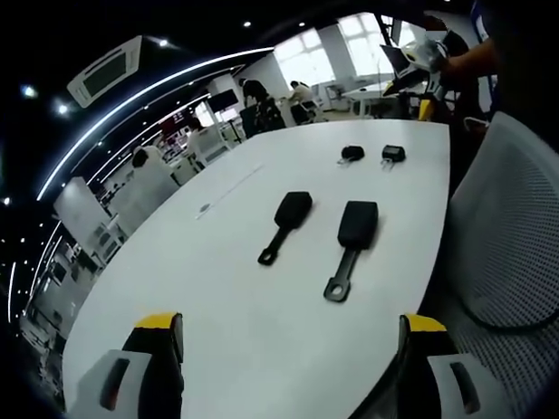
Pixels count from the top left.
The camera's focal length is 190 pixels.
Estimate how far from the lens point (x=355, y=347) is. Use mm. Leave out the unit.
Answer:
152
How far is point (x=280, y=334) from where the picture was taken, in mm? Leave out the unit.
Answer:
199
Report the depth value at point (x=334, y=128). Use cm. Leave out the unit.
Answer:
73.0
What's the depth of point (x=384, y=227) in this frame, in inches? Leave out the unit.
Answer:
10.2
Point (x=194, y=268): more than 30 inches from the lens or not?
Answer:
no
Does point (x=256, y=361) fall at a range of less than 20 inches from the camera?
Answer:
yes
